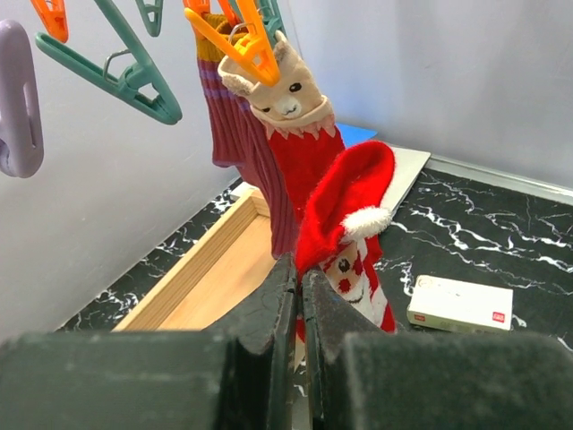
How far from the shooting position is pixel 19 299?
0.591 m

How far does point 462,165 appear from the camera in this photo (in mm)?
666

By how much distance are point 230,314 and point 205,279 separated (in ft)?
1.792

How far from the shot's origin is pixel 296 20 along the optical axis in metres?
0.771

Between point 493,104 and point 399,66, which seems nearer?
point 493,104

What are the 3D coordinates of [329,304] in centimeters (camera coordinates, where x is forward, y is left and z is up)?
(9.5, -1.1, -2.2)

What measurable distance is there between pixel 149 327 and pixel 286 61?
44.7 centimetres

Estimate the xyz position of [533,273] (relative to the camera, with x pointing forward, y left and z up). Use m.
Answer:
(0.479, -0.318, -0.076)

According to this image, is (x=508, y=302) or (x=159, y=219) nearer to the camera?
(x=508, y=302)

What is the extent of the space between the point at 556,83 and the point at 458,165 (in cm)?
19.5

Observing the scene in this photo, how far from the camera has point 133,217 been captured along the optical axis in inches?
26.78

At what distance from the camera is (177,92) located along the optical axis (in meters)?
0.675

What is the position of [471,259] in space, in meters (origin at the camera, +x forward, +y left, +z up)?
(0.519, -0.255, -0.061)

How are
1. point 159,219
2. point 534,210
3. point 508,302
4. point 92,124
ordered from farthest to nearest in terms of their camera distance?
point 159,219 → point 92,124 → point 534,210 → point 508,302

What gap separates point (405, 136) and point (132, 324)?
58.8cm

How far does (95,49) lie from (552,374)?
66.3 cm

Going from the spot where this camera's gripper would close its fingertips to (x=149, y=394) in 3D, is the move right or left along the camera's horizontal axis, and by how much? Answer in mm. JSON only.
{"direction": "left", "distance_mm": 16}

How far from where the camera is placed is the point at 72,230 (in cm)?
61.8

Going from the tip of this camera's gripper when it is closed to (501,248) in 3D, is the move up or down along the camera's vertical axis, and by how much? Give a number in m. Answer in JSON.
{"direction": "down", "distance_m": 0.027}

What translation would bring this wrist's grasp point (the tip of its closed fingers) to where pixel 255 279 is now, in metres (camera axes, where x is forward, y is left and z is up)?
(0.444, 0.051, -0.079)

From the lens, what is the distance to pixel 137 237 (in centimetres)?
69.6

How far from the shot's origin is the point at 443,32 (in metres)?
0.577

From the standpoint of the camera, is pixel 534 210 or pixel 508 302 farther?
pixel 534 210

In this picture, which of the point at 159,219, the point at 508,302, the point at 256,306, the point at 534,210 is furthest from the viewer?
the point at 159,219

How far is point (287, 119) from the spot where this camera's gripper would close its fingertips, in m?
0.176

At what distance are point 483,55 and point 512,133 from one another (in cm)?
13.4

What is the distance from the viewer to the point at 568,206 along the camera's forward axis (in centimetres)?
53.7
